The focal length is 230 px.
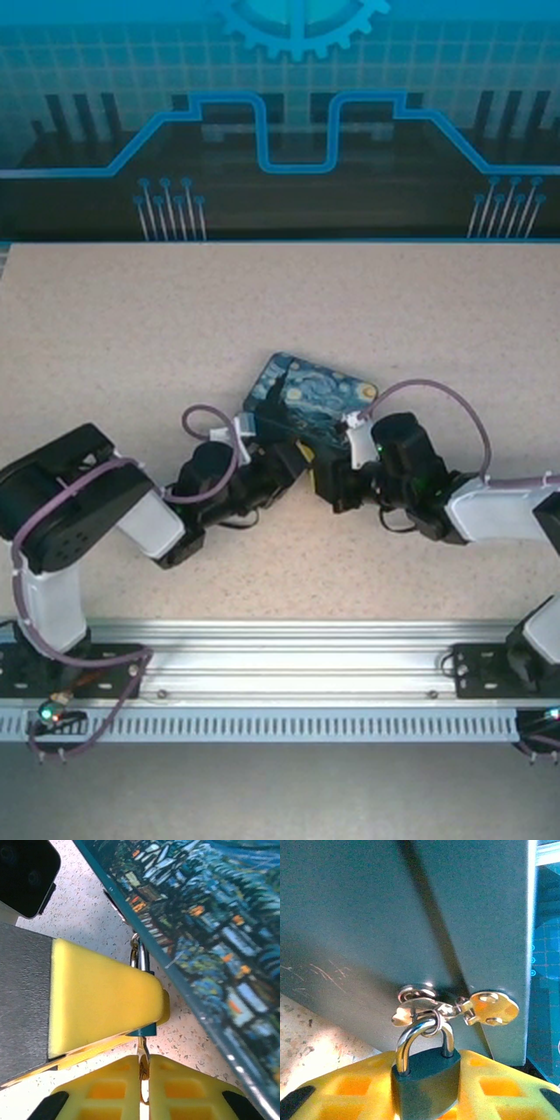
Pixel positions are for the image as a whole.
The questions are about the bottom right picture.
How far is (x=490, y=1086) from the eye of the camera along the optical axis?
0.069 meters

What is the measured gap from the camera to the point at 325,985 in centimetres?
8.2

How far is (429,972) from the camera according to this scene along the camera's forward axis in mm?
66

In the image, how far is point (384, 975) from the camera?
7.1cm

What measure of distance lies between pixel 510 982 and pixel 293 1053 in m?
0.088

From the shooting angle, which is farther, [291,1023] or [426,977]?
[291,1023]

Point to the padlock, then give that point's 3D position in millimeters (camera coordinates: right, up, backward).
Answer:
[425, 1070], at (2, -30, -76)

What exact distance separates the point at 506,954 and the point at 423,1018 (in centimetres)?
3.3

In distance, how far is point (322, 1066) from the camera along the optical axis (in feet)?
0.352

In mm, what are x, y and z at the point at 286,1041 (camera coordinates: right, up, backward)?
(-53, -25, -91)

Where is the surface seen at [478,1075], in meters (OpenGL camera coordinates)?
(0.018, -0.029, -0.070)

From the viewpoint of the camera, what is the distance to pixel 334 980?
7.8 centimetres

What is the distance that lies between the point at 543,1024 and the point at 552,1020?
2.3 cm

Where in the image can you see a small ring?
(435, 1018)

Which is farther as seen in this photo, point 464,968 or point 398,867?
point 464,968

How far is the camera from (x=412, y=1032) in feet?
0.236

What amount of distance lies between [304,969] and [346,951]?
2.0 centimetres

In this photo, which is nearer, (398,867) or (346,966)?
(398,867)

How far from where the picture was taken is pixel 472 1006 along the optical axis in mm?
74

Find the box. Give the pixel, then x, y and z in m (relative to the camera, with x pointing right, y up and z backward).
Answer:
(353, 910), at (-0.014, 0.015, -0.049)
